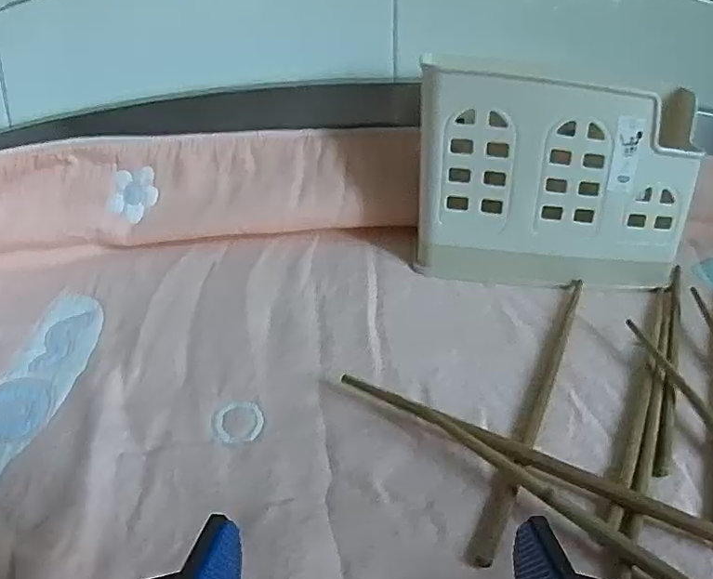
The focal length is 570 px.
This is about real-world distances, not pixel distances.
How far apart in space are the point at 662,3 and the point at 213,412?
1.564 feet

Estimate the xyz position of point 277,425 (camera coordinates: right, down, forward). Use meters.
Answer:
(-0.038, 0.063, 0.263)

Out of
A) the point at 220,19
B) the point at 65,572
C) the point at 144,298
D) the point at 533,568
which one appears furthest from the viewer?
the point at 220,19

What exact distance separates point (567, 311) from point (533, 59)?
0.23 metres

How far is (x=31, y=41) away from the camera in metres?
0.39

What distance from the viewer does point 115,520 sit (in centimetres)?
21.3

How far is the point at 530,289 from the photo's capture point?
371 mm

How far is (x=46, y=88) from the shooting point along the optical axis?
41.4 centimetres

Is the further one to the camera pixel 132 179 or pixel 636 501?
pixel 132 179

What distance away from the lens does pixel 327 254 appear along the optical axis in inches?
16.22

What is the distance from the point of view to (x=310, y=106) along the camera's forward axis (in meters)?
0.42

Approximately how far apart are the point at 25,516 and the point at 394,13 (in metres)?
0.41

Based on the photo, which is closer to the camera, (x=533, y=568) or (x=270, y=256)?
(x=533, y=568)

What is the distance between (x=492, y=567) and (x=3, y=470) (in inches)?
9.28

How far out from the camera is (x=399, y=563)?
196 millimetres

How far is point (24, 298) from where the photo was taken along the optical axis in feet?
1.26

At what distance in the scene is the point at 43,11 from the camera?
1.246 feet

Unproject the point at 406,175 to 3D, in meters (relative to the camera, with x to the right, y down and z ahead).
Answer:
(0.037, -0.086, 0.423)

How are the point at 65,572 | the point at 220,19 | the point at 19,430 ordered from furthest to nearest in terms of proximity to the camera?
the point at 220,19
the point at 19,430
the point at 65,572

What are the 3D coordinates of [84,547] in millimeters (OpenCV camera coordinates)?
(-115, 102, 200)

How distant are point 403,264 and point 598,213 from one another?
0.14 m

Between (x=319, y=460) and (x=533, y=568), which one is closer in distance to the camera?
(x=533, y=568)

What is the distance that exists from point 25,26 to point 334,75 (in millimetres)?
265
